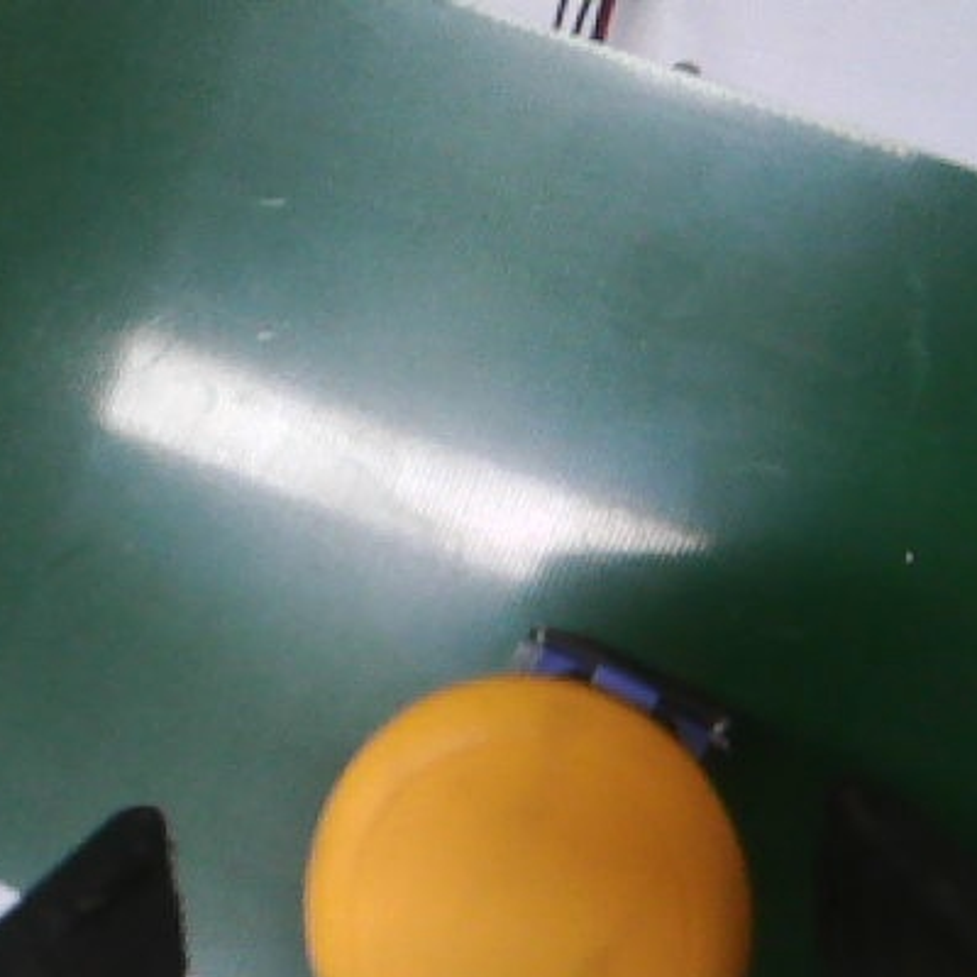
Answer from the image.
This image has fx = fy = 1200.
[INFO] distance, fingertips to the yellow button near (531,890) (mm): 13
